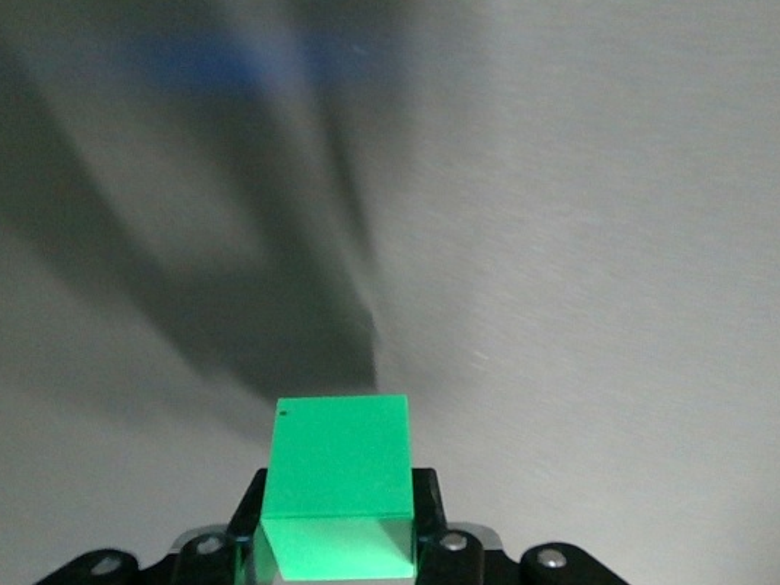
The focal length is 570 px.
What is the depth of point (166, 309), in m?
0.146
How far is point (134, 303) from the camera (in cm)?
14.4
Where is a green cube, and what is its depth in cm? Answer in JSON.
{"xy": [339, 488], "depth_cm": 12.8}
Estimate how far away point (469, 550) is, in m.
0.115
